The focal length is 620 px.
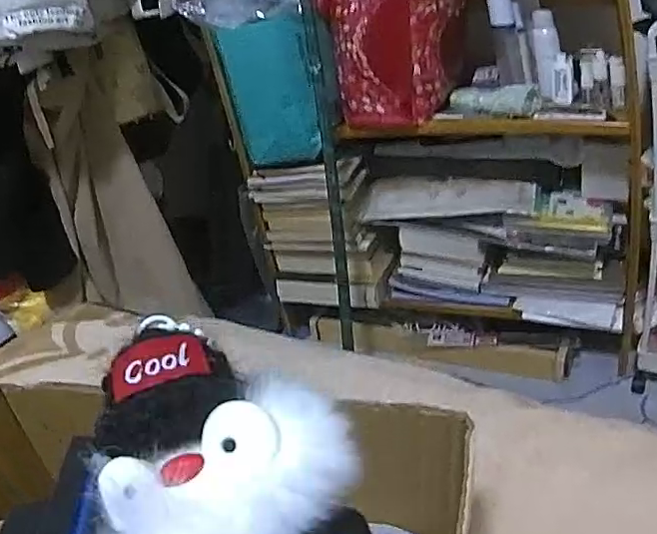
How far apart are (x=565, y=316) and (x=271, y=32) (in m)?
0.644

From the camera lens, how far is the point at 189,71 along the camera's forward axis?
1.168 metres

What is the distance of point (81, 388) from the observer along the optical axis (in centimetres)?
27.7

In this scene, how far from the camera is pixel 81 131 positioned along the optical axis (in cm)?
103.9

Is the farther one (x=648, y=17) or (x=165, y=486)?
(x=648, y=17)

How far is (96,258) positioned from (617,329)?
3.181ft

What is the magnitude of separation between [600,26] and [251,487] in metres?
1.057

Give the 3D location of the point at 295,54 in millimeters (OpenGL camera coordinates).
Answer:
(-41, 324, -905)

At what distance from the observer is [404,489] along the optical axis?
0.835 ft

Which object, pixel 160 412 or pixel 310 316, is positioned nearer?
pixel 160 412

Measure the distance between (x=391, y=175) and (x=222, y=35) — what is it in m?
0.371

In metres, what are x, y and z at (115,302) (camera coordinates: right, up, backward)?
(-0.434, -0.073, -1.207)

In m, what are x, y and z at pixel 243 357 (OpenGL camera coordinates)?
(-0.072, -0.078, -0.521)

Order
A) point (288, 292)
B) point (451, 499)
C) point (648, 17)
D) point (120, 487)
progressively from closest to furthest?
point (120, 487), point (451, 499), point (648, 17), point (288, 292)

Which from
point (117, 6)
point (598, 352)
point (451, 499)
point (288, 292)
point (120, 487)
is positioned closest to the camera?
point (120, 487)

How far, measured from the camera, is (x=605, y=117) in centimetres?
82.6

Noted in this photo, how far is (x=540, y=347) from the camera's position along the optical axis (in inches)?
40.83

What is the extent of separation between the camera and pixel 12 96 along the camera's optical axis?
3.133 feet

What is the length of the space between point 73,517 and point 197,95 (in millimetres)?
1158

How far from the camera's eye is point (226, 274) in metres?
1.247

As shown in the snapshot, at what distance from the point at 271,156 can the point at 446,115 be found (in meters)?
0.303

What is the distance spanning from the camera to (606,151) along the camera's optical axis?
2.897ft

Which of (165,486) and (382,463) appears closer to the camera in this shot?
(165,486)
